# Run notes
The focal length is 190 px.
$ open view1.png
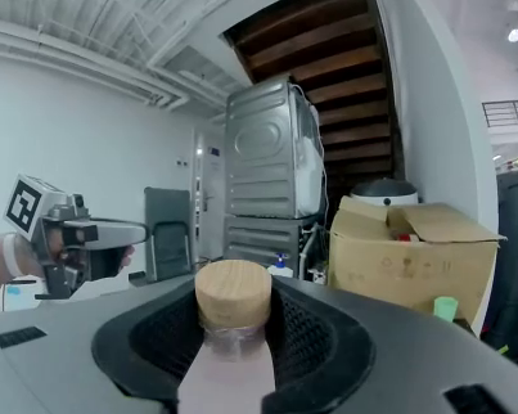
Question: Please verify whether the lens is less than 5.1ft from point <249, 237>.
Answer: yes

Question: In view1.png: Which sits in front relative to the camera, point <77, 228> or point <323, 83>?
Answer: point <77, 228>

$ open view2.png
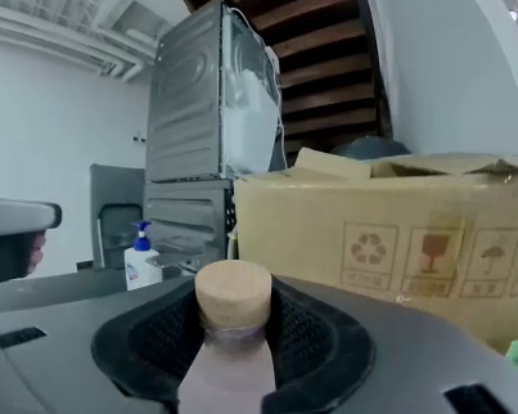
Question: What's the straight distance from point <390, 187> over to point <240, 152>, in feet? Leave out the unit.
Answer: 1.8

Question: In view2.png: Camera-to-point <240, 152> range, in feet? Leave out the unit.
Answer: 2.2

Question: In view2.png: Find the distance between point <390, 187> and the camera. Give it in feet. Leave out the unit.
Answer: 0.5

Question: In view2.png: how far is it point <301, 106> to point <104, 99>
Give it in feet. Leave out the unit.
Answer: 7.2

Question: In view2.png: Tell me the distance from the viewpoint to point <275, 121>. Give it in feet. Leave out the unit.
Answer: 2.8

